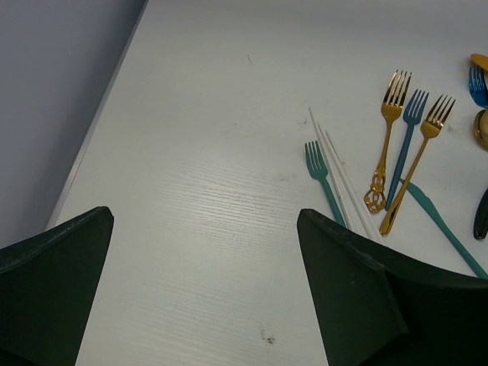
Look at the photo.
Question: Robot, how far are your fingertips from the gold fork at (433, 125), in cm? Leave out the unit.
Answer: 41.2

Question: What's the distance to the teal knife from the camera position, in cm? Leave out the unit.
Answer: 39.6

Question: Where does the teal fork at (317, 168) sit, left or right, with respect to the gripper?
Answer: right

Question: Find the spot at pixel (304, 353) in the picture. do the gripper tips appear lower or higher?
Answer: higher

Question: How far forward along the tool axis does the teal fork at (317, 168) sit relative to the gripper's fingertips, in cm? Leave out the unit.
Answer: 19.3

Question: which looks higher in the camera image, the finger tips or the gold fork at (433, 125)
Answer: the gold fork at (433, 125)

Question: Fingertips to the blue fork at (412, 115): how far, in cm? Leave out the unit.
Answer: 40.6

